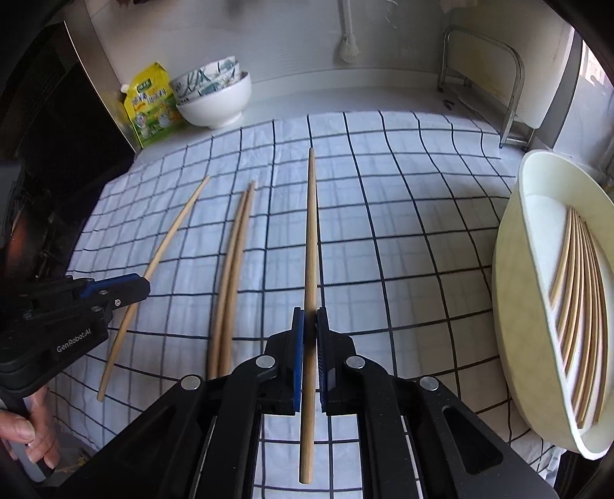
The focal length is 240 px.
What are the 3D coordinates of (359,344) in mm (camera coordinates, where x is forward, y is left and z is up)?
(156, -36, -57)

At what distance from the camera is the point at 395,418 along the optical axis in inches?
2.03

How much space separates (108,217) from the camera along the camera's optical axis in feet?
0.937

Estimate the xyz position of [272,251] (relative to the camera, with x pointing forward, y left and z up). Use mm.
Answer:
(202, 31, 9)

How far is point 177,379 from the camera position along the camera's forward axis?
6.16 inches

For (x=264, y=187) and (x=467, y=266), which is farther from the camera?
(x=264, y=187)

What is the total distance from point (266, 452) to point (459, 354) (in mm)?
155

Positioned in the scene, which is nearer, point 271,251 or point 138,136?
point 271,251

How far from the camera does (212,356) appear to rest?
161 mm

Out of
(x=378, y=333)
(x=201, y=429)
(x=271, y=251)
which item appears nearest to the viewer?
(x=201, y=429)

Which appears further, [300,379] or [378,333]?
[378,333]

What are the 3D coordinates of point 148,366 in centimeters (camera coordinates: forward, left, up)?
(16.3, 14.5, -9.4)

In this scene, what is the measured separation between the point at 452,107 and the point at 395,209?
1.008 ft

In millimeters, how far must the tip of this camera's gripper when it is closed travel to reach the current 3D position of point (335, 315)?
43

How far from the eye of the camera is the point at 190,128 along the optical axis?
1.238ft

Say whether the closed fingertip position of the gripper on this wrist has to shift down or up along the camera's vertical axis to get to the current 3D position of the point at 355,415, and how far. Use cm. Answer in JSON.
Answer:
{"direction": "down", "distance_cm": 6.6}

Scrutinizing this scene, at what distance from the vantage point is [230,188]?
25.1 centimetres

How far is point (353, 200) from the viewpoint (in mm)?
216

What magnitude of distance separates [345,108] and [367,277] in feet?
0.964

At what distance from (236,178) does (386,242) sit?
0.183 meters

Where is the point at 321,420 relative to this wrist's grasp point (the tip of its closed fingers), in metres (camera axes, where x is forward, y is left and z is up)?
(0.004, -0.008, -0.070)

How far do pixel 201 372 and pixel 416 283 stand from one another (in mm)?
183

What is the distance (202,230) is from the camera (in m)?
0.228

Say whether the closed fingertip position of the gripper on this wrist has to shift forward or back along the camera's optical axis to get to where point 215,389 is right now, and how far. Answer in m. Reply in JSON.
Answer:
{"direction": "back", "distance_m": 0.059}

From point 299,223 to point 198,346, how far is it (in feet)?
0.454

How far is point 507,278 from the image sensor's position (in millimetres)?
115

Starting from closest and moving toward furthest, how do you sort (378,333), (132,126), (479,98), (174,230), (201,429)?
(201,429) < (378,333) < (174,230) < (479,98) < (132,126)
